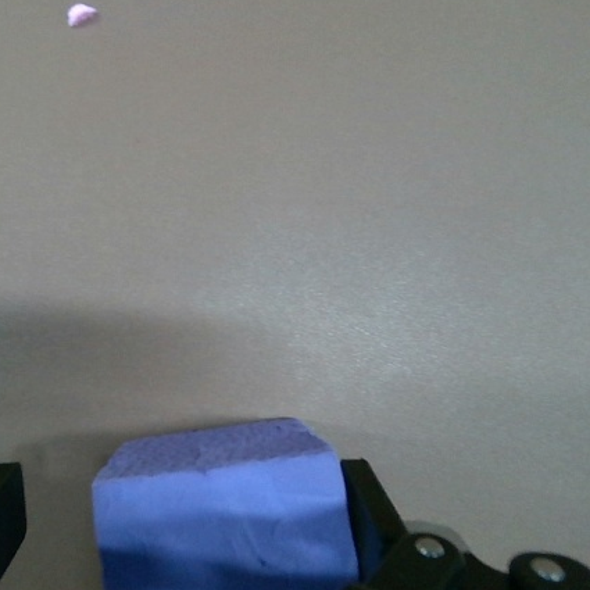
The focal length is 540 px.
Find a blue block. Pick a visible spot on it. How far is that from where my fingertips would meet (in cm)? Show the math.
Where the fingertips would meet: pixel (183, 468), depth ≈ 16.4 cm
Blue block: pixel (229, 514), depth ≈ 11.9 cm
Ahead = object depth - fingertip depth = 11.9 - 16.4 = -4.5 cm
Right of the fingertips ≈ 1.3 cm
Down from the fingertips ≈ -0.6 cm
Distance = √(ahead² + right² + down²) = √((-4.5)² + 1.3² + (-0.6)²) = 4.7 cm
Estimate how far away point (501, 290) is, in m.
0.189
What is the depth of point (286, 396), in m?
0.182
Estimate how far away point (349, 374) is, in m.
0.184
